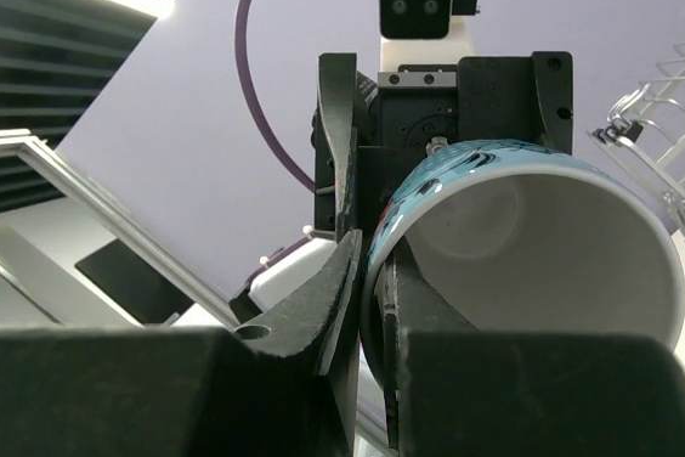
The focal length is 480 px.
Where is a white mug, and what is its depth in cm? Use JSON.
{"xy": [527, 238], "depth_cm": 19.3}
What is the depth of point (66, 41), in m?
2.35
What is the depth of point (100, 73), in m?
2.64
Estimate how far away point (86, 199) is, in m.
0.82
